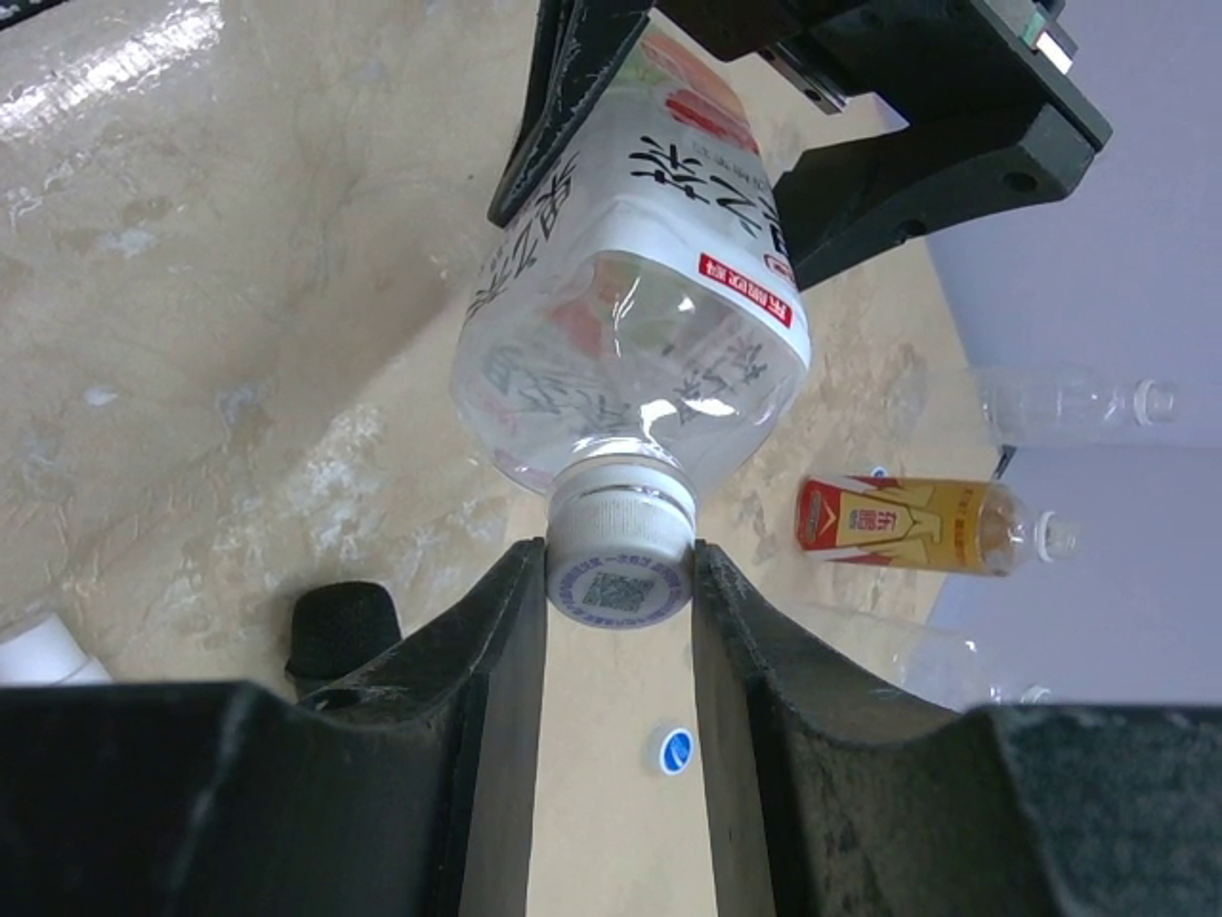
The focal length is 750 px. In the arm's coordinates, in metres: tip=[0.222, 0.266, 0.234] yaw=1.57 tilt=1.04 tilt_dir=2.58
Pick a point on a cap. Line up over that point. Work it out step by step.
Cap: at (621, 520)
Spot straight below the gripper: (619, 560)
Gap right in the picture ≈ -0.005 m
Gap up in the picture ≈ 0.009 m
Picture right, in the arm's axes = (cos(yaw), sin(yaw)) = (cos(1.57), sin(1.57)) = (0.001, 1.000)
Picture up, in the arm's axes = (-sin(yaw), cos(yaw)) = (-1.000, 0.001)
Move = gap right · picture right + gap up · picture up = -0.005 · (0.001, 1.000) + 0.009 · (-1.000, 0.001) = (-0.009, -0.005) m
Target = tip + move = (0.222, 0.266) + (-0.009, -0.005) = (0.213, 0.261) m
Length of the move = √((-0.009)² + (-0.005)²) = 0.010 m
Lined up before moving (within 0.02 m)? 0.010 < 0.02, so yes
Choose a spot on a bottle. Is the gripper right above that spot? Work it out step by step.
Bottle: at (923, 524)
Spot straight below the gripper: (619, 560)
Gap right in the picture ≈ 0.375 m
Gap up in the picture ≈ -0.039 m, ignoring height (the point only appears above the landing spot because of the viewpoint)
Picture right, in the arm's axes = (cos(yaw), sin(yaw)) = (cos(1.57), sin(1.57)) = (0.001, 1.000)
Picture up, in the arm's axes = (-sin(yaw), cos(yaw)) = (-1.000, 0.001)
Move = gap right · picture right + gap up · picture up = 0.375 · (0.001, 1.000) + (-0.039) · (-1.000, 0.001) = (0.039, 0.375) m
Target = tip + move = (0.222, 0.266) + (0.039, 0.375) = (0.261, 0.641) m
Length of the move = √(0.039² + 0.375²) = 0.377 m
Lined up (within 0.02 m)? 0.377 ≥ 0.02, so no
